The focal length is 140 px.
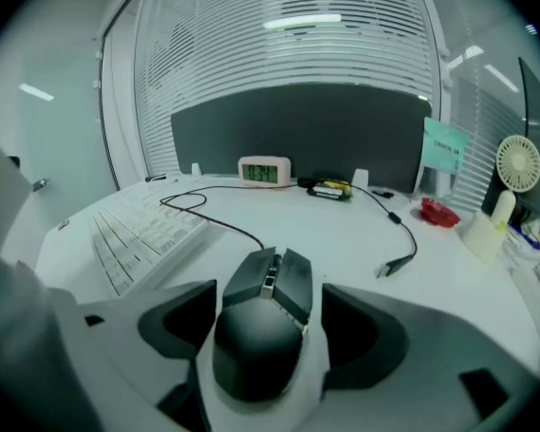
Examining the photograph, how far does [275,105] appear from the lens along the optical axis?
30.2 centimetres

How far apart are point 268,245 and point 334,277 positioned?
0.284 feet

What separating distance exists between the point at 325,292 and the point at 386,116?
1.245 feet

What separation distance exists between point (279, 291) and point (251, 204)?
21.0 centimetres

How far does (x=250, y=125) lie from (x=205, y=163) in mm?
215

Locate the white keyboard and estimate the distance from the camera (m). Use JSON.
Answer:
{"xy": [146, 230], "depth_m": 0.154}

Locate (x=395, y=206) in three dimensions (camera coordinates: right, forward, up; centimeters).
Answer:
(27.2, 25.4, 1.9)

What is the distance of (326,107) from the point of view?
0.879 feet

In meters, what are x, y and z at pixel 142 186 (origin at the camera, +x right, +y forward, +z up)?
(-0.533, 0.473, 0.121)

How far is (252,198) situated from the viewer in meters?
0.308

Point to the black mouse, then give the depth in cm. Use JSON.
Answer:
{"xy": [276, 288], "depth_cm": 9.5}

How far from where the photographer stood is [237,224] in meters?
0.222

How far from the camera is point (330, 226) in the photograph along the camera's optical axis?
0.210 metres

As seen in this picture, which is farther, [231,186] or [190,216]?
[231,186]

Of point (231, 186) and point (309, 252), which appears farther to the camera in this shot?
point (231, 186)

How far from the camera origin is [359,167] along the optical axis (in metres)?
0.307

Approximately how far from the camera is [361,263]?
14.5 cm

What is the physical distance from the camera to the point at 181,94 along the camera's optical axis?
40.9 cm

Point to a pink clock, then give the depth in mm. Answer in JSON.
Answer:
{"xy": [264, 172], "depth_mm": 347}

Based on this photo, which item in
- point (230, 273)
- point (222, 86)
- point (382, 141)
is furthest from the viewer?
point (222, 86)
